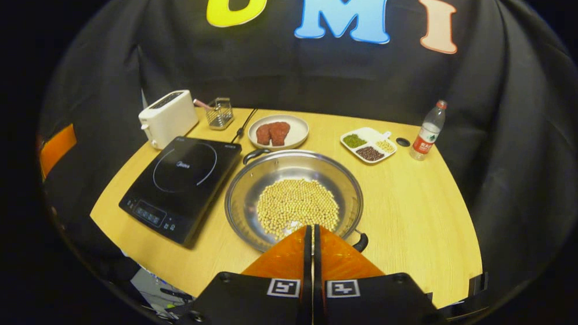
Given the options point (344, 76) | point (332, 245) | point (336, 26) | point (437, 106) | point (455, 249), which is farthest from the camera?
point (344, 76)

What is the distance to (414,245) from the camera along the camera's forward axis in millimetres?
291

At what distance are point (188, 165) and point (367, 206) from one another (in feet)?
1.485

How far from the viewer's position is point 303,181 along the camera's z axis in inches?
17.20

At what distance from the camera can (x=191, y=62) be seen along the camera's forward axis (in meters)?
0.691

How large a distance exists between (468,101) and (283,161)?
85.6 centimetres

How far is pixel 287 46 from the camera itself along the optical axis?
57.4 centimetres

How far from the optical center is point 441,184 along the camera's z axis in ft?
1.322

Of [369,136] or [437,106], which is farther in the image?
[369,136]

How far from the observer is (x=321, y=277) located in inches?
3.06

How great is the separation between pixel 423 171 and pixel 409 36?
554mm

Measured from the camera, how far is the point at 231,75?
708mm

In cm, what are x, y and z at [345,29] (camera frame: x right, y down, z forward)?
(17.7, -52.9, 47.2)

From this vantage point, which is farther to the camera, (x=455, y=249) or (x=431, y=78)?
(x=431, y=78)

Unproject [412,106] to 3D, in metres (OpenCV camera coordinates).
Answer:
(0.516, -0.264, 0.622)

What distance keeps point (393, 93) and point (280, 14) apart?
57.6cm

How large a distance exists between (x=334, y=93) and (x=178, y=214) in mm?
690

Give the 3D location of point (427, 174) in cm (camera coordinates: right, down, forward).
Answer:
(41.1, 4.9, 44.3)

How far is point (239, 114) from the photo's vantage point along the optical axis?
75.6 centimetres

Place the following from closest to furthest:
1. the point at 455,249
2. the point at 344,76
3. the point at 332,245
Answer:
the point at 332,245 → the point at 455,249 → the point at 344,76

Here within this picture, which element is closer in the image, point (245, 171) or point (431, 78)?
point (245, 171)

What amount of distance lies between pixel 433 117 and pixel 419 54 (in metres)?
0.331

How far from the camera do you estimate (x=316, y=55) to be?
1.887 feet
